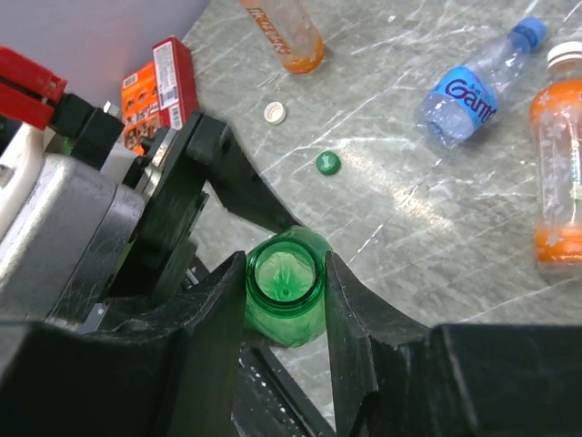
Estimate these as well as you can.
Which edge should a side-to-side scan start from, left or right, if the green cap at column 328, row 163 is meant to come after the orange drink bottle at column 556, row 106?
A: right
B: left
A: right
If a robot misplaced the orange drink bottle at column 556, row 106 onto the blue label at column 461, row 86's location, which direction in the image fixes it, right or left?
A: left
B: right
B: right
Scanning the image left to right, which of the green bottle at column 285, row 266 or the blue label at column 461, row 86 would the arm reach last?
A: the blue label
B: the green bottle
A: the blue label
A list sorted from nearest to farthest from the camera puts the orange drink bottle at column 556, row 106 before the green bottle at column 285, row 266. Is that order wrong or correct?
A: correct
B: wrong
B: wrong
